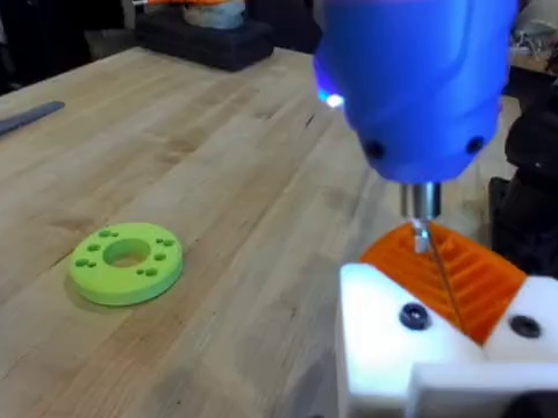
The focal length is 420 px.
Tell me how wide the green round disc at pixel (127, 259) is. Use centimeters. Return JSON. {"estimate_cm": 8.7}
